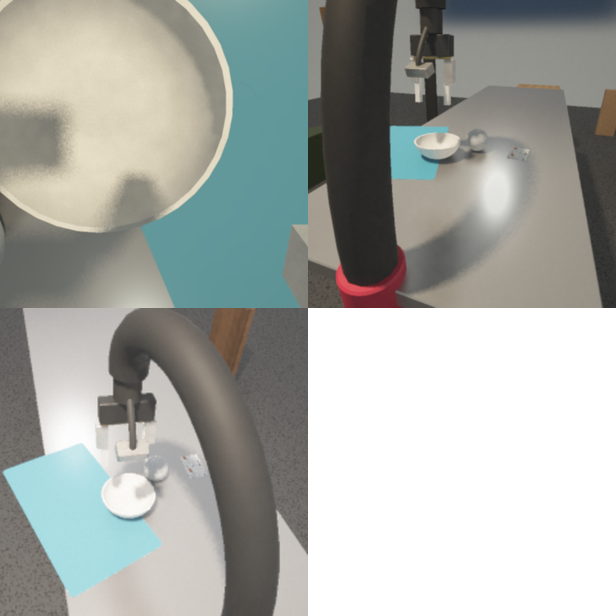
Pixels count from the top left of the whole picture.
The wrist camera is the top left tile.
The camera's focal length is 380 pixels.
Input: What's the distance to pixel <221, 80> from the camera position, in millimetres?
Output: 185
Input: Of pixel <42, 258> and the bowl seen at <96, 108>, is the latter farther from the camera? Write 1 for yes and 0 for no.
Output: 0
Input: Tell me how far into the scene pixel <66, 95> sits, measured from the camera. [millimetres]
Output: 220
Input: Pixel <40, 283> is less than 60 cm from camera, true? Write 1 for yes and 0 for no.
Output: 1
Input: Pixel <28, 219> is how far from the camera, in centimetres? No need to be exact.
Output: 25
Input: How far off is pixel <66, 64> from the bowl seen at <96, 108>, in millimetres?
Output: 30
